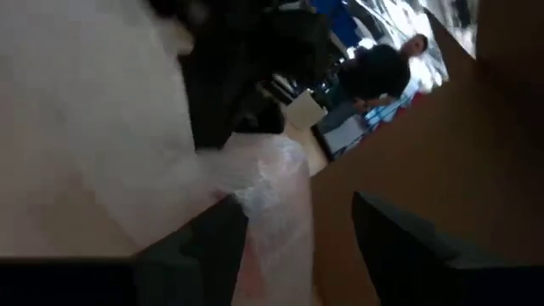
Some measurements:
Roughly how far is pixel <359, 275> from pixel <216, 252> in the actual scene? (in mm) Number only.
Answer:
255
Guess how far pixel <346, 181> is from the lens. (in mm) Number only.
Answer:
334
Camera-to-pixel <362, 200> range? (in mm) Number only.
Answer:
95
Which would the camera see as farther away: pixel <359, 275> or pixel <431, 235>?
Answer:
pixel <359, 275>
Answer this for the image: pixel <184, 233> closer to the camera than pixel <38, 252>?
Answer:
yes
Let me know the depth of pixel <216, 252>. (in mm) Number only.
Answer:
66
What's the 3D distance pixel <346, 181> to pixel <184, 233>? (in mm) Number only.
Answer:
289
